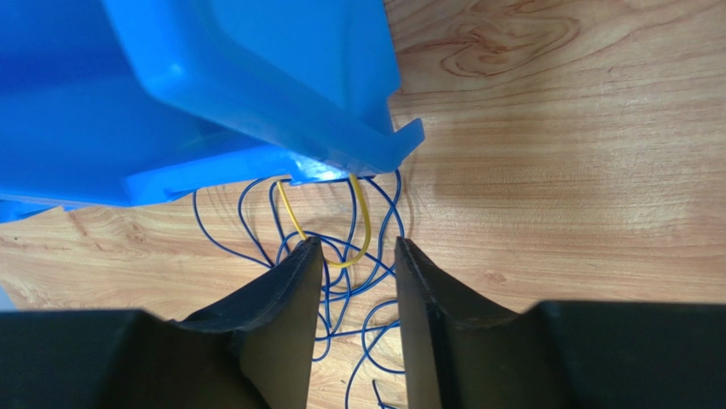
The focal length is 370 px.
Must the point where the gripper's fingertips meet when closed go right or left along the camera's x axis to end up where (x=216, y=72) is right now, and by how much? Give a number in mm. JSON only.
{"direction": "left", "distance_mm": 21}

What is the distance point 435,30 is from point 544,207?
82 mm

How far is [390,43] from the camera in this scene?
5.58 inches

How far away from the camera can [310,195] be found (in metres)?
0.20

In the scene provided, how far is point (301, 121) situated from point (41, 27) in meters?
0.16

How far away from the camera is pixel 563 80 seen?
0.416ft

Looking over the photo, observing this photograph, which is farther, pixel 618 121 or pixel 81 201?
pixel 81 201

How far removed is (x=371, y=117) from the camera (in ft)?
0.38

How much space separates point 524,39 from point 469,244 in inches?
3.47

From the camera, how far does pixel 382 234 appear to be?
0.19 meters

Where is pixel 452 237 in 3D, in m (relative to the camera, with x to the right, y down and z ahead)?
(0.044, 0.017, 0.172)

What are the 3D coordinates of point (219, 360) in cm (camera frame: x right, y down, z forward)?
(-1.9, 2.2, 5.0)

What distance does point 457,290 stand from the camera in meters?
0.09

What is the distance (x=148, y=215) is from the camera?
0.919 ft

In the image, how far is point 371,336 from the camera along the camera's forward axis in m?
0.23

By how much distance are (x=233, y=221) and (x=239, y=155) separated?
115mm

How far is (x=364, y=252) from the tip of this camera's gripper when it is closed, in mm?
46

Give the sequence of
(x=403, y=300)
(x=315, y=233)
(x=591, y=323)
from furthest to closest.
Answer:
(x=315, y=233), (x=403, y=300), (x=591, y=323)

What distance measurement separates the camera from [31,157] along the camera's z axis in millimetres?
145

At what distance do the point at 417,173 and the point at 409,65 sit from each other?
47 millimetres

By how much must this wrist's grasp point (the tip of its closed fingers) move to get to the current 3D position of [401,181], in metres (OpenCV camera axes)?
(0.021, -0.027, 0.022)

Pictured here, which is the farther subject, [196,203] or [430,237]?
[196,203]

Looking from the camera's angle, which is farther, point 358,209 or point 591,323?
point 358,209

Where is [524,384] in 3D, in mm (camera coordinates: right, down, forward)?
(18, 20, 39)

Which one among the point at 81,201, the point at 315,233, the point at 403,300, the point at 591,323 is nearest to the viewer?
the point at 591,323

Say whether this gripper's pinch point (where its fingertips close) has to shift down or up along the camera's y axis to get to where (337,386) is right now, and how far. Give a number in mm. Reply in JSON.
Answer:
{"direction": "down", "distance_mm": 116}

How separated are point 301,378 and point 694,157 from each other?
0.469ft
